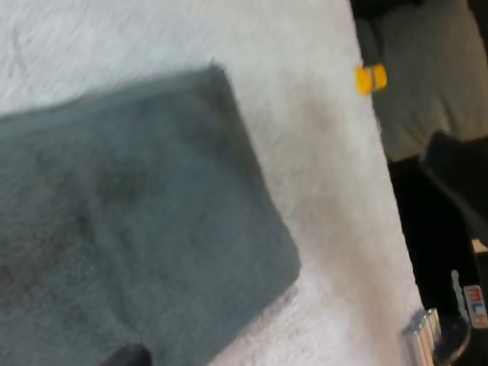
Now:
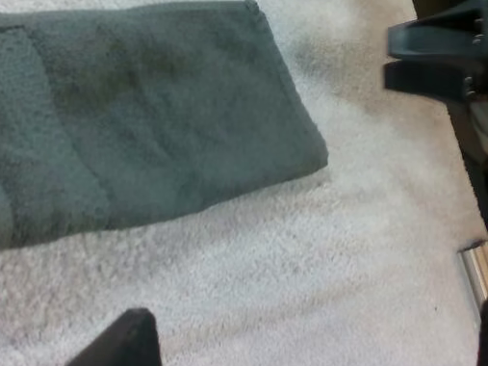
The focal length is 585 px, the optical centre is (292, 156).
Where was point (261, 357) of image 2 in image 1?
out of view
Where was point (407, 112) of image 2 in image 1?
[356, 174]
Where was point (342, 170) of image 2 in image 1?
[305, 272]
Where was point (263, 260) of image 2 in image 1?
out of view
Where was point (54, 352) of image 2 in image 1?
out of view
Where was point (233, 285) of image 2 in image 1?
out of view
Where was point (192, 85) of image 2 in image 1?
[154, 209]
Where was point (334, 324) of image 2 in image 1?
out of view
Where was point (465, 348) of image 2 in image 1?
out of view
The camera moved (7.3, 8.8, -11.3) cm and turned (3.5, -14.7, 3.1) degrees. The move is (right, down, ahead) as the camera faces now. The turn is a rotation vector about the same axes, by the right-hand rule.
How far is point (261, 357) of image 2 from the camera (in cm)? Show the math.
Same point in image 1: out of view, so can't triangulate
Estimated depth ≈ 36.0 cm
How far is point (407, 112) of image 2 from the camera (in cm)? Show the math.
Same point in image 1: (356, 174)
Lens distortion: small
With the camera's turn undone = (356, 174) rotated by (-3.5, 14.7, -3.1) degrees = (518, 204)
Parallax in x = 518 - 407 = 111 px
Pixels from centre = 518 - 292 = 226 px
Depth = (focal length * move right - pixels from centre * move ahead) / parallax = (585 * 7.3 - 226 * (-11.3)) / 111 = (4270.5 - (-2553.8)) / 111 = 6824.3 / 111 = 61.5 cm
